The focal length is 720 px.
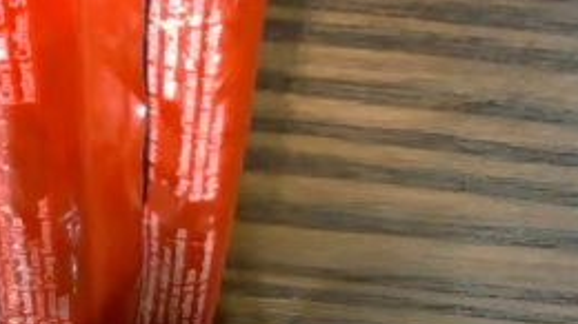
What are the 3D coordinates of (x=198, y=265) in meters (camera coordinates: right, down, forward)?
(-0.010, 0.012, 0.081)

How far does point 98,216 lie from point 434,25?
0.039 m

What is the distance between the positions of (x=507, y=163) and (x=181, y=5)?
0.134 feet

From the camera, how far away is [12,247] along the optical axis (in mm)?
77

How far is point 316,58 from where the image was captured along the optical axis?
0.074 m

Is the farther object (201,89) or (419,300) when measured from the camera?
(419,300)

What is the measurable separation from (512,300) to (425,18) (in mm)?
41

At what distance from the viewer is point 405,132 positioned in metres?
0.080

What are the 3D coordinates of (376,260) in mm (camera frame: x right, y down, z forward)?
(10, 12, 90)

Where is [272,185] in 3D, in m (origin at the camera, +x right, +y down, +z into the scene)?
(-0.002, 0.003, 0.083)

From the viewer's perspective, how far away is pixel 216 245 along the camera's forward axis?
8.1 cm

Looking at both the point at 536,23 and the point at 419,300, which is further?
the point at 419,300

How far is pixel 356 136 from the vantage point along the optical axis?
80 mm

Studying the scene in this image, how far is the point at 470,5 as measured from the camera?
0.072 metres

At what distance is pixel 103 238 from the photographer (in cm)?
7.8

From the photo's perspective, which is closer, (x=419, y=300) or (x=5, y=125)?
(x=5, y=125)

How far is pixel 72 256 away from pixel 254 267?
0.023 meters

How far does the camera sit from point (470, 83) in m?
0.077

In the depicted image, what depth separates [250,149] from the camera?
0.080 m
